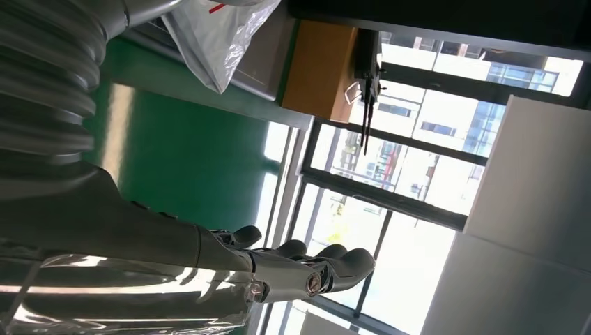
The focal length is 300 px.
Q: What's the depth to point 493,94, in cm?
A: Approximately 285.4 centimeters.
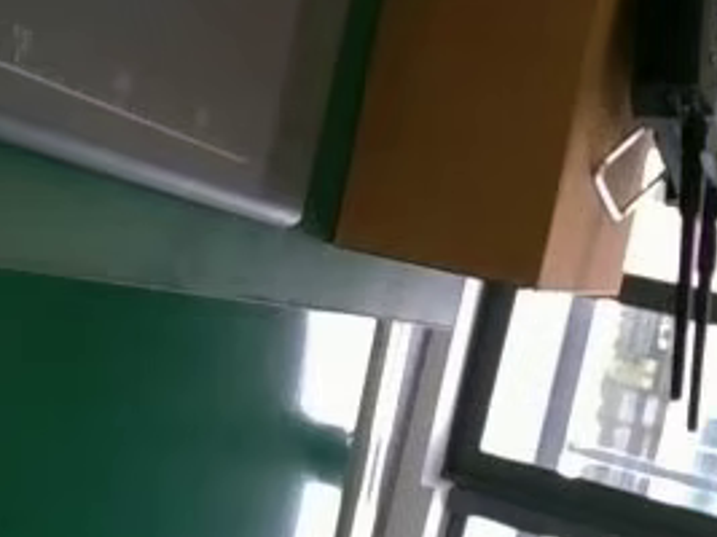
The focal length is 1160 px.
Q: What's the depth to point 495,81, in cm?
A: Approximately 58.7 centimeters.
